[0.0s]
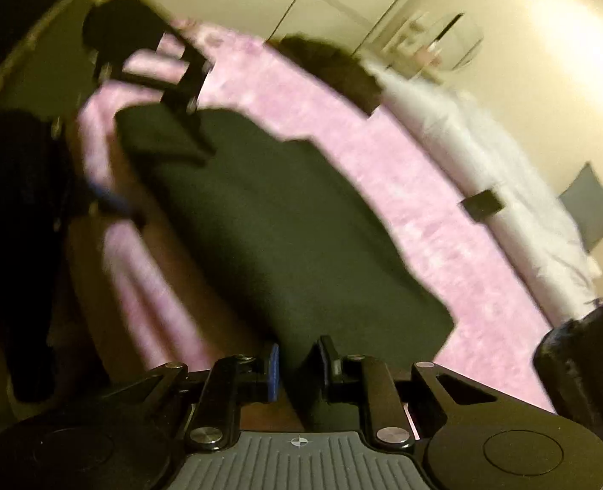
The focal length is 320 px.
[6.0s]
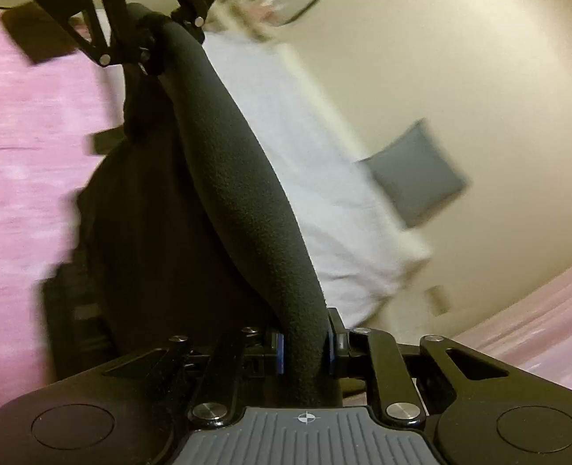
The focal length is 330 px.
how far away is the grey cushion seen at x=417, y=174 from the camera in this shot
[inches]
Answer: 61.2
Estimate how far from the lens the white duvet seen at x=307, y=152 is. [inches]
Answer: 54.8
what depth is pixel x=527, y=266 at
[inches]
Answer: 51.4
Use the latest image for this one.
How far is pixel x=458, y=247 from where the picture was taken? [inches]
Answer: 59.0
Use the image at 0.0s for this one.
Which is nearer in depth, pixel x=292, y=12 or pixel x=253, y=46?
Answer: pixel x=253, y=46
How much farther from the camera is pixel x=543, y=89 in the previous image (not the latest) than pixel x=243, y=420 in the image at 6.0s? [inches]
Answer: 52.6
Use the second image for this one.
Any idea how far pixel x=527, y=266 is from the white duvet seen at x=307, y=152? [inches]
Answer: 48.3
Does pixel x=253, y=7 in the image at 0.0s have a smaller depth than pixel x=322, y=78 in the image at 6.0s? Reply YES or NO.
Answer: YES.
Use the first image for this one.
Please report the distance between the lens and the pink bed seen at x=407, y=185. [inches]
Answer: 23.8
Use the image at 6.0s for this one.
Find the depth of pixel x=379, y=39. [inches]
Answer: 62.2
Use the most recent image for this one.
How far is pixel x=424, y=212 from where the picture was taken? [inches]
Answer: 61.4
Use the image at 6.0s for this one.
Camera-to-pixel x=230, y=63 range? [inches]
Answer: 54.2
